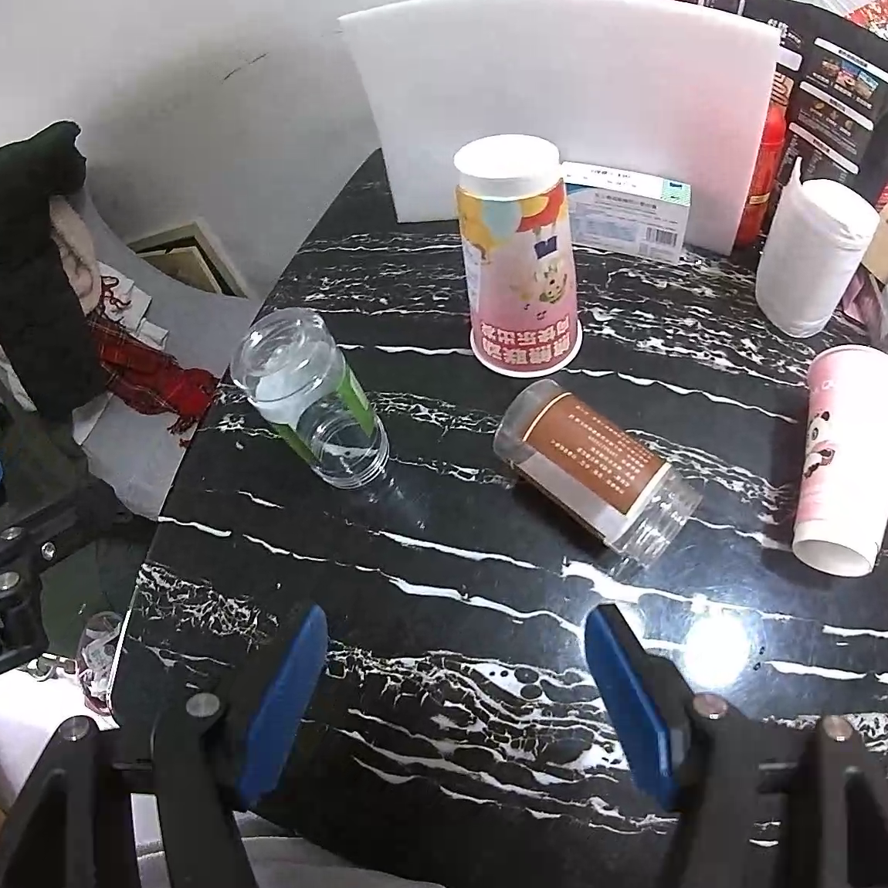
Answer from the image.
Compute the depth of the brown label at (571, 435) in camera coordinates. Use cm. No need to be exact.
26cm
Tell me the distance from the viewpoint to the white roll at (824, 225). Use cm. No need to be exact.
23cm
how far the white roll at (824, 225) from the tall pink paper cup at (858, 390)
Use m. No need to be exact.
0.13m
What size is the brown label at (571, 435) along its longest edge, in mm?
74mm
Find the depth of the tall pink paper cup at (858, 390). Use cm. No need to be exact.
22cm
